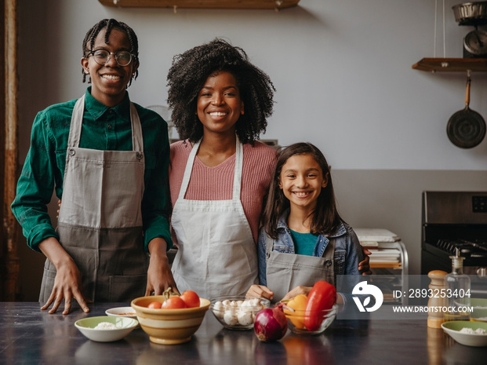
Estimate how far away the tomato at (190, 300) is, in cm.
117.0
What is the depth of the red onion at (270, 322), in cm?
114.1
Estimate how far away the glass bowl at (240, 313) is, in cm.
122.9
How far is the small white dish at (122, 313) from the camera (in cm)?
132.3
